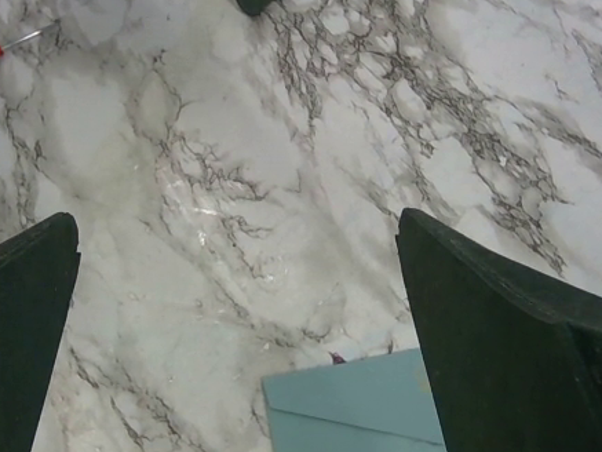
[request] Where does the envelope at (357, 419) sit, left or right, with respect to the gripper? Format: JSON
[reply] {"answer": "right"}
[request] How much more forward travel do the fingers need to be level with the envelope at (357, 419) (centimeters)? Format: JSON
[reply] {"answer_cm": 0.7}
